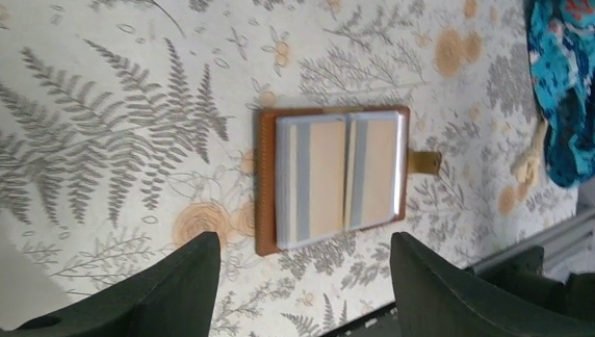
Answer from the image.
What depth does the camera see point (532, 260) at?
59.6 cm
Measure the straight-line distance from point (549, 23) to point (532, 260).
30.9 cm
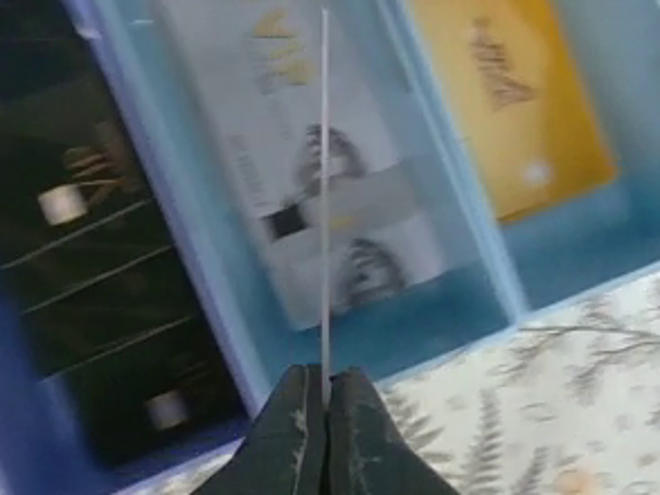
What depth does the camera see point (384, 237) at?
32.2 cm
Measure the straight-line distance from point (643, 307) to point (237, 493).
27.9 cm
